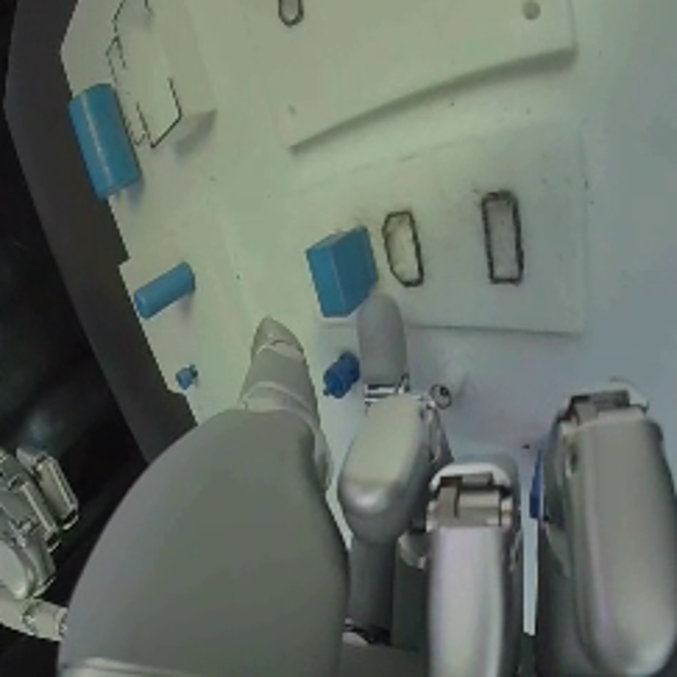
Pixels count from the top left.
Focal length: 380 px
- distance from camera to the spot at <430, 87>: 11 centimeters
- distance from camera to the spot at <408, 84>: 11 centimeters
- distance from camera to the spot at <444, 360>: 15 centimeters
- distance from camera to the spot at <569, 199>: 10 centimeters
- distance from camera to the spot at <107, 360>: 47 centimeters
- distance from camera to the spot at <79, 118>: 20 centimeters
